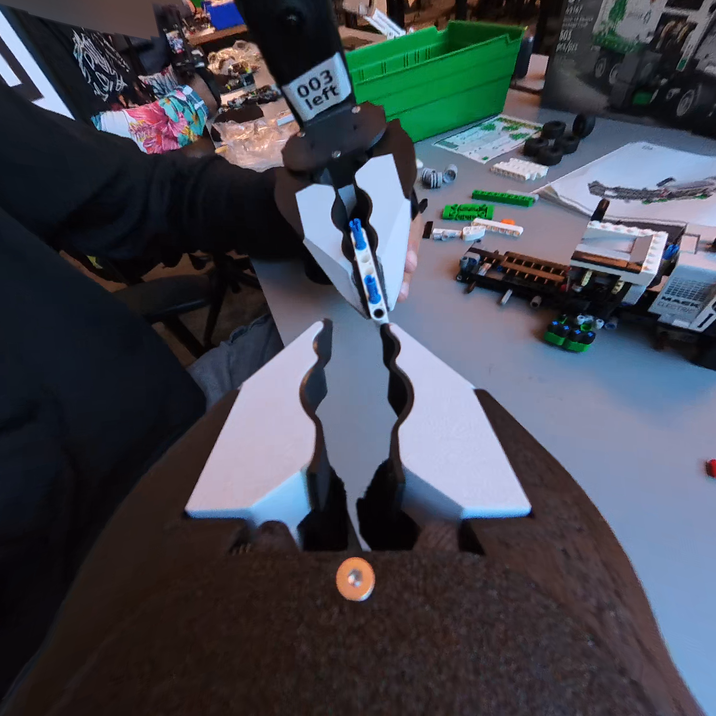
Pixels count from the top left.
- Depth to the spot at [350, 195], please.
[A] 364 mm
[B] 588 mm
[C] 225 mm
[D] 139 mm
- [C]
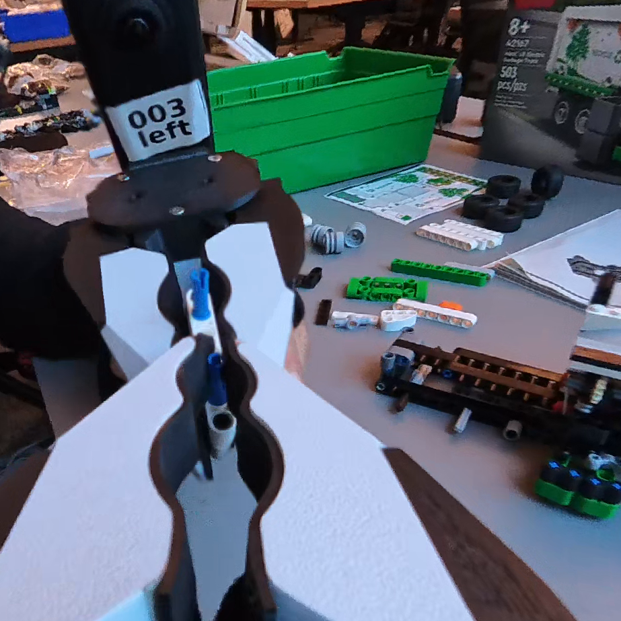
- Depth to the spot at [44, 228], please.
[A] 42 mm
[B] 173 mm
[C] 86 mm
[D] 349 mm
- [D]
